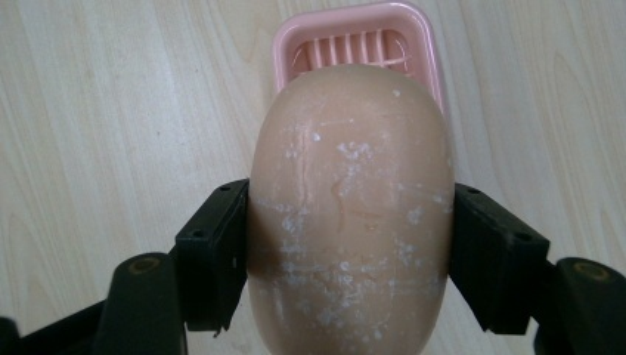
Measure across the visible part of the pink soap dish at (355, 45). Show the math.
True size ≈ 8.3 cm
Edge pixels: (274, 39), (437, 60)
Apparent size = sqrt((437 - 274)^2 + (60 - 39)^2) = 164 px
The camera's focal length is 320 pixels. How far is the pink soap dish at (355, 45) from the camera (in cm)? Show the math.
Depth = focal length * true size / apparent size = 320 * 8.3 / 164 = 16.2 cm
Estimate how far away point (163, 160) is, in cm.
19.8
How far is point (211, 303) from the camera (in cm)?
6.7
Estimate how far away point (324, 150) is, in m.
0.069
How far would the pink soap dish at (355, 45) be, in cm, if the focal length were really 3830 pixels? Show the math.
Depth = focal length * true size / apparent size = 3830 * 8.3 / 164 = 193.8 cm
